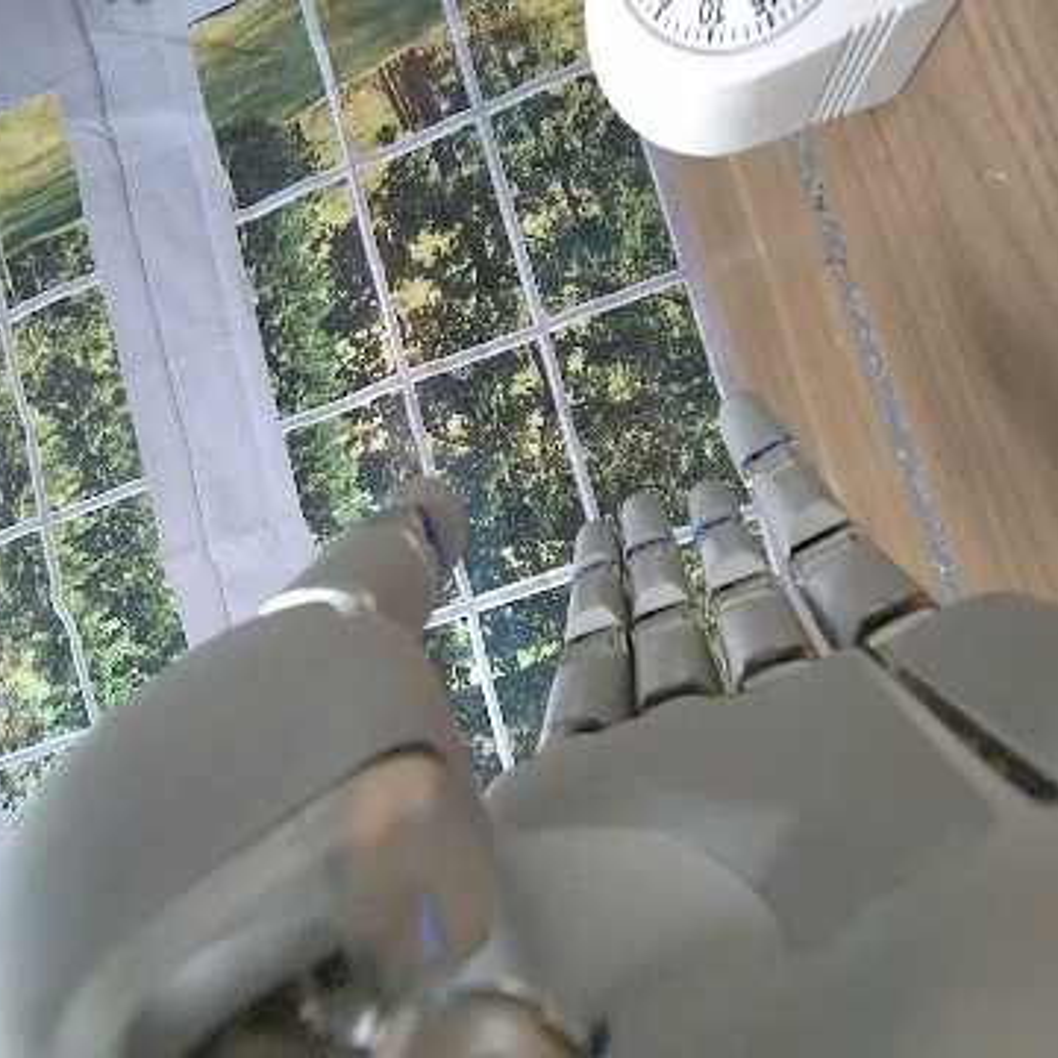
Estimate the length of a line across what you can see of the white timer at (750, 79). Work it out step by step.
Real span ≈ 9.1 cm
Endpoints: (598, 79), (906, 79)
Span in pixels = 906 − 598 = 308 px
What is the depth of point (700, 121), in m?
0.19
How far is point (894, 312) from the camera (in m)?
0.25
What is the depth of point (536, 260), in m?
0.59
